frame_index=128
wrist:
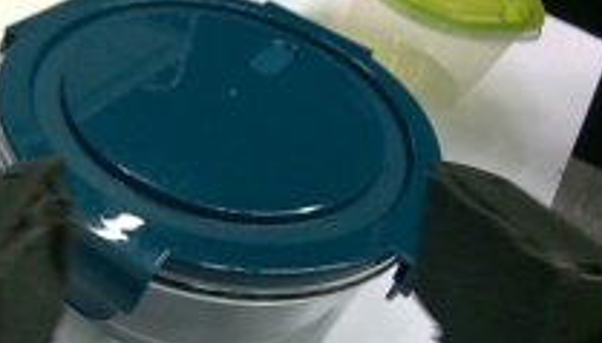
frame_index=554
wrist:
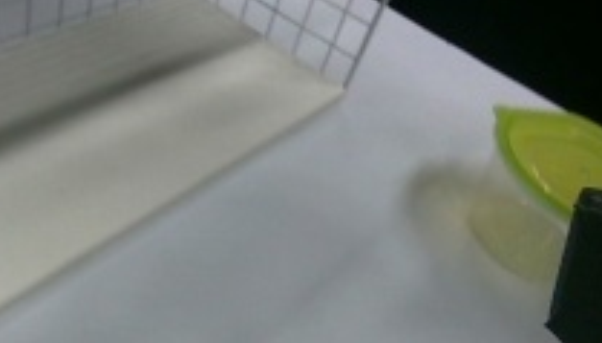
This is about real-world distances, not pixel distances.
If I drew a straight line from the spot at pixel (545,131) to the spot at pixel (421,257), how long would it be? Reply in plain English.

I'd say 0.11 m.

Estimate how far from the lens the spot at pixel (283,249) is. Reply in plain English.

Depth: 0.34 m.

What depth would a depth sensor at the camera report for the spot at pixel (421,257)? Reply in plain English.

Roughly 0.37 m.

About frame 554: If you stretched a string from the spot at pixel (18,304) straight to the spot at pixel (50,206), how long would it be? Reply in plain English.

Estimated: 0.05 m.

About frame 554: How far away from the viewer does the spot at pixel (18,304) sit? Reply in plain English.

Depth: 0.25 m.

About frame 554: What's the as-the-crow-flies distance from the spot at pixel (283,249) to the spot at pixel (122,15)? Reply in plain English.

Straight line: 0.21 m.

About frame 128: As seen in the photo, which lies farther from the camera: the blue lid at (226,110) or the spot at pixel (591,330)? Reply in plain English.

The blue lid at (226,110), I'd say.

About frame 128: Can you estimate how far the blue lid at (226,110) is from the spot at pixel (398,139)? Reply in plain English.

Approximately 0.06 m.

